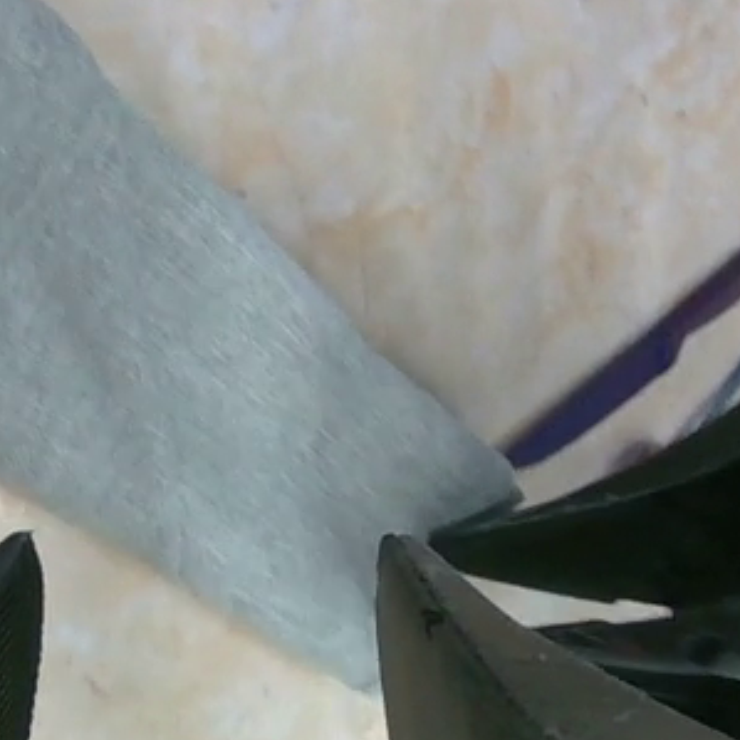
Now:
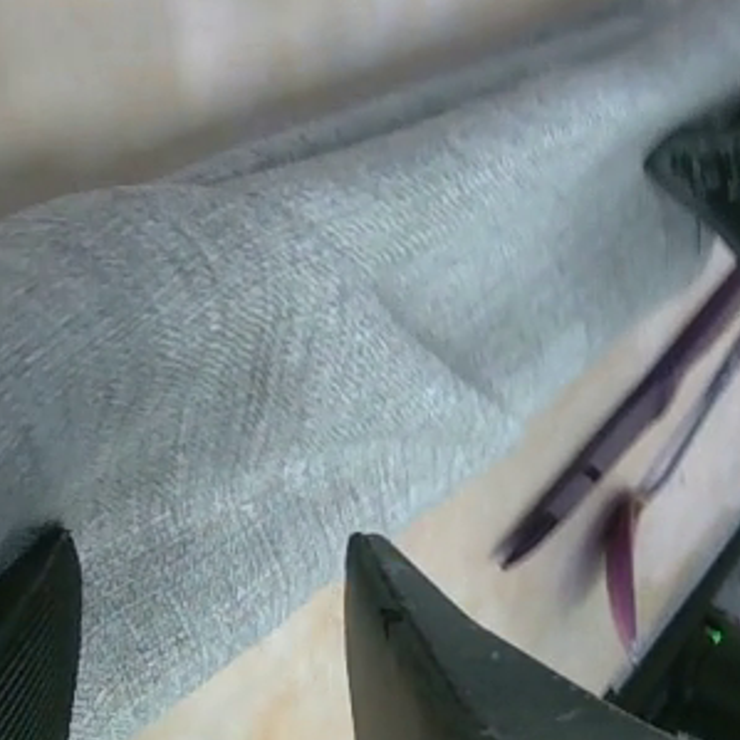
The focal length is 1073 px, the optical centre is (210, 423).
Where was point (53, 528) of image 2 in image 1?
moved
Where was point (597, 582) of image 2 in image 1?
hidden
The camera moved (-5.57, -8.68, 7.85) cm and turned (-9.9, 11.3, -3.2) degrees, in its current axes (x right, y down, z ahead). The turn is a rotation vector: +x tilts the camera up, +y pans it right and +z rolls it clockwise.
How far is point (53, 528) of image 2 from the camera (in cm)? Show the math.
Match in image 1: it moved, so can't triangulate
Depth ≈ 13.8 cm
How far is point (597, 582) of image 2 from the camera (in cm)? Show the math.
Match in image 1: hidden, so can't triangulate
Depth ≈ 39.6 cm
